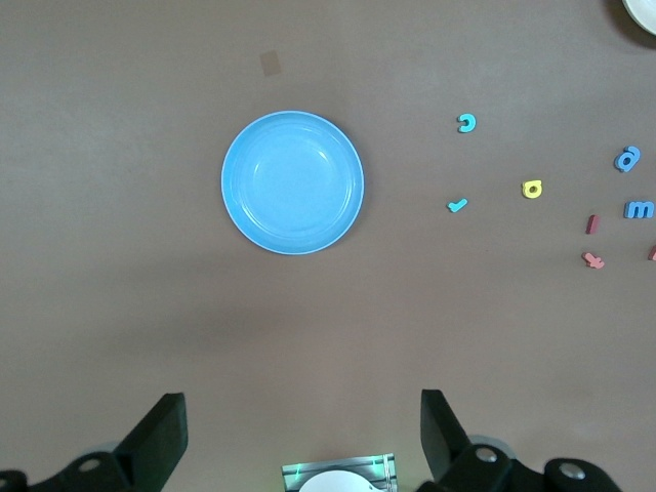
the round mid-blue plate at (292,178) left-right relation to gripper: Left.
gripper advance to level with the round mid-blue plate: 416 mm.
